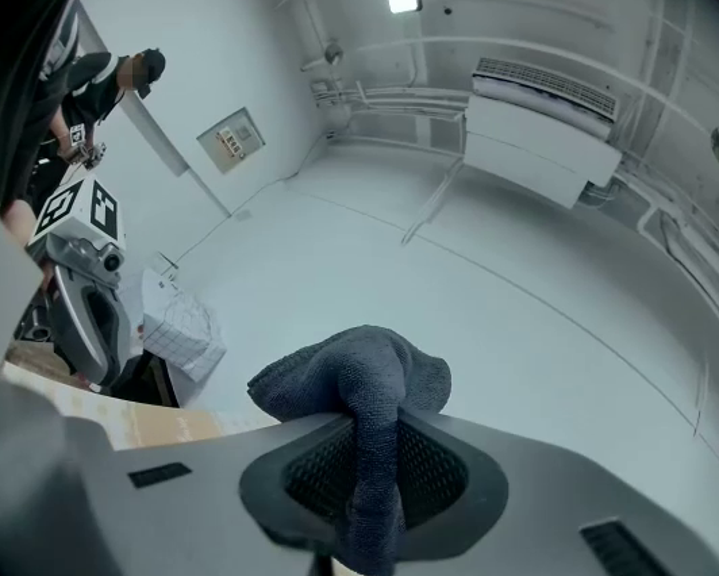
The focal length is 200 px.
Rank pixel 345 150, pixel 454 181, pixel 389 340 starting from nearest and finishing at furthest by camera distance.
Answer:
pixel 389 340
pixel 454 181
pixel 345 150

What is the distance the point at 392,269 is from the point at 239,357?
1.119 meters

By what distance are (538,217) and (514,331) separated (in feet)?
3.384

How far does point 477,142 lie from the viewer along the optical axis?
1147 millimetres

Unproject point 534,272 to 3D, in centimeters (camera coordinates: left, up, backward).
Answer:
(-105.3, 11.5, -98.6)

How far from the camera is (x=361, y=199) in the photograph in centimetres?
170.0

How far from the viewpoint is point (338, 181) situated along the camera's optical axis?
1.962 meters

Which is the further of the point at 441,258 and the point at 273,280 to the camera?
the point at 273,280

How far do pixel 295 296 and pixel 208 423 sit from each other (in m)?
0.873

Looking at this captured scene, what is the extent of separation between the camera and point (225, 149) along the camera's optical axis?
167.1 centimetres

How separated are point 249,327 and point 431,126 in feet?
7.639

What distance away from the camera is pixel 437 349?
3.015 feet

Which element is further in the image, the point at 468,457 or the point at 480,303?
the point at 480,303

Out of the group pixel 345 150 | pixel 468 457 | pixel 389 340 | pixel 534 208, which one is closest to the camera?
pixel 468 457

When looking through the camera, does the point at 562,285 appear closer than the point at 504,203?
Yes

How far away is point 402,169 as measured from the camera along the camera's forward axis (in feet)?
6.053

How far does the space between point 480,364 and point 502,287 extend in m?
0.472

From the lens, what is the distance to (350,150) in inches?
88.89

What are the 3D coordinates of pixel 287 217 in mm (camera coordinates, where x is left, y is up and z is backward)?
(679, 669, -1840)

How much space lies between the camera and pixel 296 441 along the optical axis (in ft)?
0.210

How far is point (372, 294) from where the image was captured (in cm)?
117.8

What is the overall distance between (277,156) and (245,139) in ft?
1.360

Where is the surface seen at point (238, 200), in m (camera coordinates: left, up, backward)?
(1.351, 0.984, -2.048)
